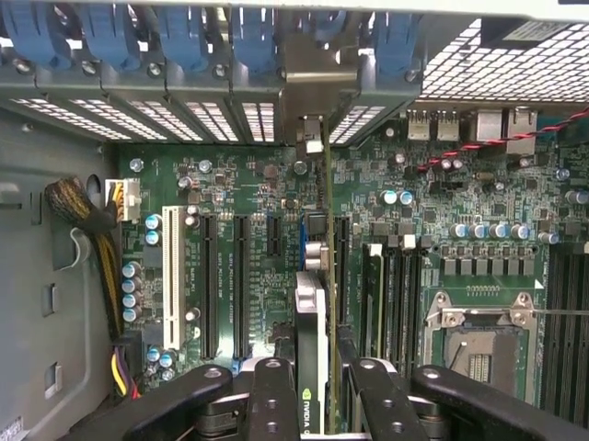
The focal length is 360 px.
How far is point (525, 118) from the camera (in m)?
0.201
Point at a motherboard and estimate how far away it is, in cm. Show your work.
Position in the image: (446, 243)
Edge pixels: (122, 249), (549, 264)
Apparent size = √((549 − 122)² + (264 − 249)²) = 427 px
Actual size ≈ 27.6 cm
Depth = focal length × actual size ÷ apparent size = 360 × 27.6 ÷ 427 = 23.3 cm
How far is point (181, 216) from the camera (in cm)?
21.6
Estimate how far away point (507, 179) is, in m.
0.232
